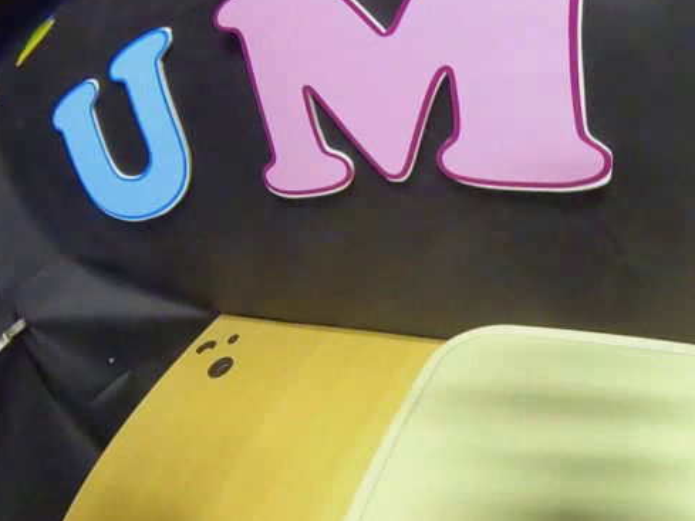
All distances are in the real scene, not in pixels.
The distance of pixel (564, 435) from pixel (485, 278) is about 32 cm.
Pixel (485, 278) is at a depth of 48 cm.
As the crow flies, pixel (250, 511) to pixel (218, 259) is 39 cm.
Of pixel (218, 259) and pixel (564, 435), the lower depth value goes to pixel (564, 435).
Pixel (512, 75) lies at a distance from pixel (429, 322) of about 40 cm.
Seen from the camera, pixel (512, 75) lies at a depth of 30 cm.
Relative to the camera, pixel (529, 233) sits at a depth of 40 cm.
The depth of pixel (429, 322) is 61 cm.
